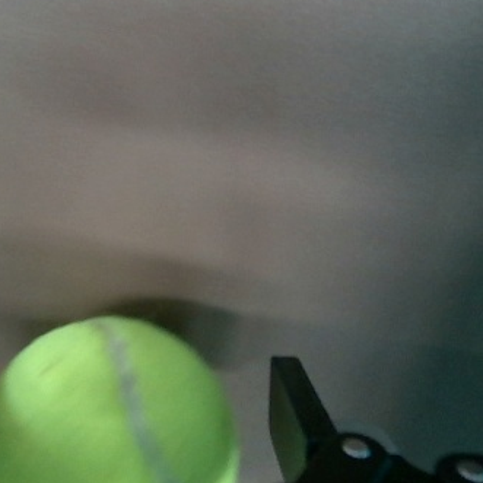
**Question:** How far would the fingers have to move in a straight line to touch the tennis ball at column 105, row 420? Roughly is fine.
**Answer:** 0.04 m

